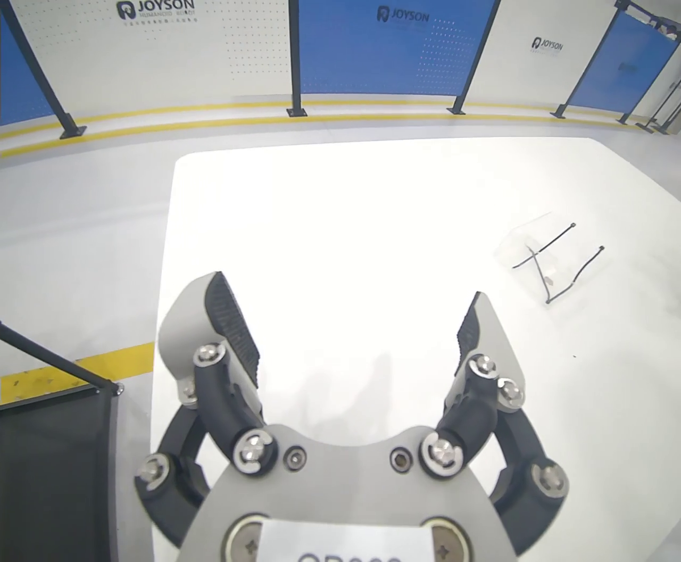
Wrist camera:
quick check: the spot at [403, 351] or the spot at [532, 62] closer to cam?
The spot at [403, 351]
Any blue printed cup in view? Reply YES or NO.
NO
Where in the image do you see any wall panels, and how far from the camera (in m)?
[372, 47], 1.699 m
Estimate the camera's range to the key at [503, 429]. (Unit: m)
This photo doesn't show any key.
